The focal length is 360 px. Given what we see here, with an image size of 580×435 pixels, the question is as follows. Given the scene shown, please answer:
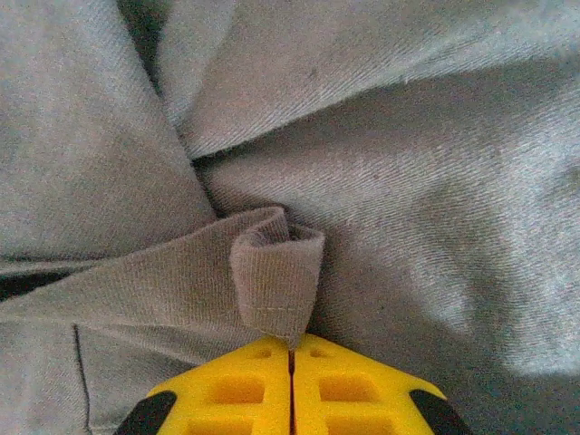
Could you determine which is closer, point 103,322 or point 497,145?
point 497,145

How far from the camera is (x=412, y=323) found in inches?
3.39

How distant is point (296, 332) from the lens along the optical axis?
0.271ft

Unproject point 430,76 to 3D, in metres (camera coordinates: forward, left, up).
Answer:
(0.076, -0.031, 0.030)

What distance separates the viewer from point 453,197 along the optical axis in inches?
2.98

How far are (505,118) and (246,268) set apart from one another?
62 millimetres

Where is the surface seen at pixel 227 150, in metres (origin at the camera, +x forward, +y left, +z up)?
(0.092, 0.015, 0.017)

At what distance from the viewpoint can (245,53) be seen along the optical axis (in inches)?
3.30

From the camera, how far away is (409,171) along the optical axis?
7.6 cm

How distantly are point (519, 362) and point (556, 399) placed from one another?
1.3 centimetres

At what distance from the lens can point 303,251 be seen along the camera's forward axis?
2.99 inches

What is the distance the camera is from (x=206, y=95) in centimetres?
8.7

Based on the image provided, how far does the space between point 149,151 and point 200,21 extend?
3.4 cm

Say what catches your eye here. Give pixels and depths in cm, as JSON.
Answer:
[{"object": "t-shirt", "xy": [408, 181], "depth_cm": 7.7}]

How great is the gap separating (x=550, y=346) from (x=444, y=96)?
0.195 feet

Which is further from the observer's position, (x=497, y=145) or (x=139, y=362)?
(x=139, y=362)

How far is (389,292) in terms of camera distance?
85mm
